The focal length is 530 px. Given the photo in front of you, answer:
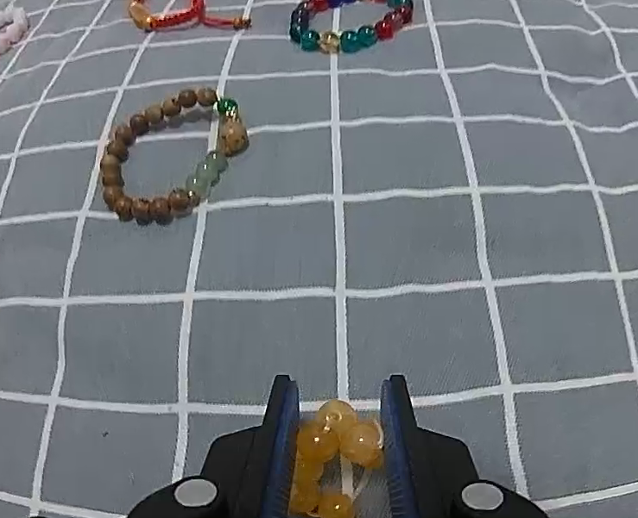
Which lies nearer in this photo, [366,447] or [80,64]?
[366,447]

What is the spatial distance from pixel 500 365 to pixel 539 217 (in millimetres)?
58

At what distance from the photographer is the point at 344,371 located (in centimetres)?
15.5

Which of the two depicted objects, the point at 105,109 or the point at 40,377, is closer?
the point at 40,377

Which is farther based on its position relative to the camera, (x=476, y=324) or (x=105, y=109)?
(x=105, y=109)

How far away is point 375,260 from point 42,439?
4.96 inches

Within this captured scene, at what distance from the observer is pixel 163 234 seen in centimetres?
18.5

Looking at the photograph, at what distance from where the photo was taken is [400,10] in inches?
9.79

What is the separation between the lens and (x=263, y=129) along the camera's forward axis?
0.207 meters

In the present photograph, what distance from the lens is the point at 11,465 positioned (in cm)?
14.5

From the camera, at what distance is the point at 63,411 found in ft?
0.509

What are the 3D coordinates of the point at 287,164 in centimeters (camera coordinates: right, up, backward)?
(-1.2, 3.5, -19.6)

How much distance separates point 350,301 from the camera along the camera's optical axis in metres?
0.166

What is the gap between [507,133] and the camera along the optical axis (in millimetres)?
199

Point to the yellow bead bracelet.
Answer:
(331,461)

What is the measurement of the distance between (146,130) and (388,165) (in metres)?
0.101

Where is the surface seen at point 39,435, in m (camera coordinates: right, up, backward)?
(-0.093, -0.058, -0.151)

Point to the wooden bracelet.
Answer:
(172, 159)

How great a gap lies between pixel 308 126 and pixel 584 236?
0.371 ft
